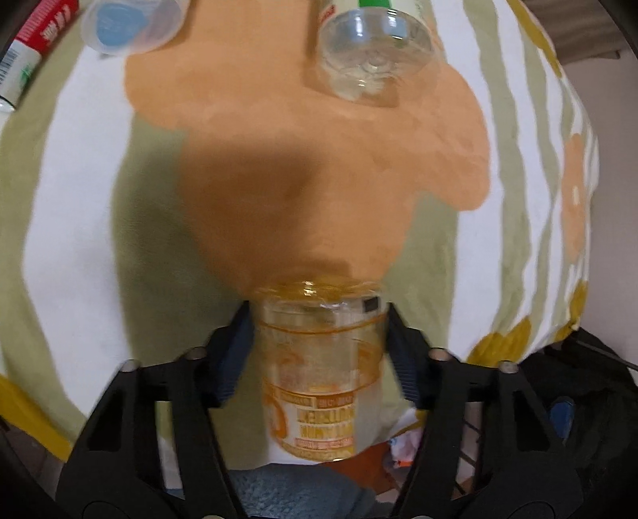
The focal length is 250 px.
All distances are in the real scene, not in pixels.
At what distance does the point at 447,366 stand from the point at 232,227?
0.322ft

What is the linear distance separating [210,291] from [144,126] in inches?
3.24

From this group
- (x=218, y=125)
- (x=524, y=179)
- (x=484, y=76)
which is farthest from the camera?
(x=524, y=179)

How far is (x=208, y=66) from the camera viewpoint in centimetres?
8.7

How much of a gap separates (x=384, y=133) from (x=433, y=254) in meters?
0.077

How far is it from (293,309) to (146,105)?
112 millimetres

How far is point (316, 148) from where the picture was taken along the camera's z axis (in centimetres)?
11.0

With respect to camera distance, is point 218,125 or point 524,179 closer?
point 218,125

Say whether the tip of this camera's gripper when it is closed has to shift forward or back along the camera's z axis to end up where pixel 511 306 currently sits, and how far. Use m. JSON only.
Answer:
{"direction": "forward", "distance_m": 0.060}

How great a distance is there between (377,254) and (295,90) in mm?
94

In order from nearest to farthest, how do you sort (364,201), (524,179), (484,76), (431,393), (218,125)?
1. (431,393)
2. (218,125)
3. (364,201)
4. (484,76)
5. (524,179)

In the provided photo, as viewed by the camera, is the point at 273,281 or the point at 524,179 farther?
the point at 524,179

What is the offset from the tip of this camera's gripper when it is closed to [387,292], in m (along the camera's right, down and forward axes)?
(0.039, -0.010, 0.003)

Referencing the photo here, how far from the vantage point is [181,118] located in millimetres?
87

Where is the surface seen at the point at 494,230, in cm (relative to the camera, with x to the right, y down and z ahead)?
(14.3, -1.4, 16.4)

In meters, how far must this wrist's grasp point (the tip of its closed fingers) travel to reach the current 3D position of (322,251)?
0.036

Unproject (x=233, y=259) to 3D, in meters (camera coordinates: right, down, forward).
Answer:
(-0.036, 0.005, 0.103)

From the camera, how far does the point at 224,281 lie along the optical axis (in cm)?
10.2

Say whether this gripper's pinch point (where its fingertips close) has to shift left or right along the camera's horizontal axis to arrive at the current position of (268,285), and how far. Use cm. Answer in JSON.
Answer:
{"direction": "left", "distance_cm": 2.2}

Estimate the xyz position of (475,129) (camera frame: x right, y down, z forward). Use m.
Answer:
(0.121, -0.091, 0.146)

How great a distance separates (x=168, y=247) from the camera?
92 millimetres

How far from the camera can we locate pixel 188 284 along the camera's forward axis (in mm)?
96

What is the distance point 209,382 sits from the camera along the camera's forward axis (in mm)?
65

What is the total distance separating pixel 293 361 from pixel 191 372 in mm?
37

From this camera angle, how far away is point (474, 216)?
15.3cm

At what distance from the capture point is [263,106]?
9.9 centimetres
